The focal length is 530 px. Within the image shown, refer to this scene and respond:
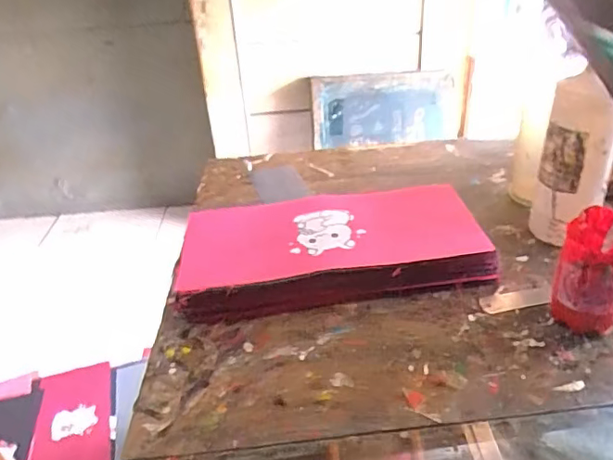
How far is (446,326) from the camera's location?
559 mm

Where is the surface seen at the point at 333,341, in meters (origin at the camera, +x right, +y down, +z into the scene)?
(0.029, 0.117, 0.557)

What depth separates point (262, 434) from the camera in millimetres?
471

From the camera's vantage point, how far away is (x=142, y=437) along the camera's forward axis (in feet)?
1.59

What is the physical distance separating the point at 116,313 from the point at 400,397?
5.873 ft

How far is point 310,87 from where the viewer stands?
4.928 ft

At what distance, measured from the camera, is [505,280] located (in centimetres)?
60.2

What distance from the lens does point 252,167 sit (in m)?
0.93

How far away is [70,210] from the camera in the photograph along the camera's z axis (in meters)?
2.10

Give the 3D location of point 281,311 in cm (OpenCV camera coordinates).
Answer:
(-2.7, 9.0, 59.1)

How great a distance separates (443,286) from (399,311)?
0.197 ft

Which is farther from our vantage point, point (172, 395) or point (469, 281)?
point (469, 281)

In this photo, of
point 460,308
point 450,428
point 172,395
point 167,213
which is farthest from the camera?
point 167,213

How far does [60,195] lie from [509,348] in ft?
6.32

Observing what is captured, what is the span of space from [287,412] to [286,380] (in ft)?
0.12

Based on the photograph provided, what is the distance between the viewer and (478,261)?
0.59 metres

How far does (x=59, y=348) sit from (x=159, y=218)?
0.68 metres

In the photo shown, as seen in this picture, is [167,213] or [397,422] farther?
[167,213]

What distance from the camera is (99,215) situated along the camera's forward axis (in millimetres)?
1992

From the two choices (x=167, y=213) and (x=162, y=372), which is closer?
(x=162, y=372)

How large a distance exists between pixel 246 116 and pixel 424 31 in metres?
0.83

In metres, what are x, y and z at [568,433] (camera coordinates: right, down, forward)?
(0.226, 0.176, 0.444)

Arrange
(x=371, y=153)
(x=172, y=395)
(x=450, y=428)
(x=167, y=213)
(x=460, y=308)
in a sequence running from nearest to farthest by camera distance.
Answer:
(x=450, y=428), (x=172, y=395), (x=460, y=308), (x=371, y=153), (x=167, y=213)
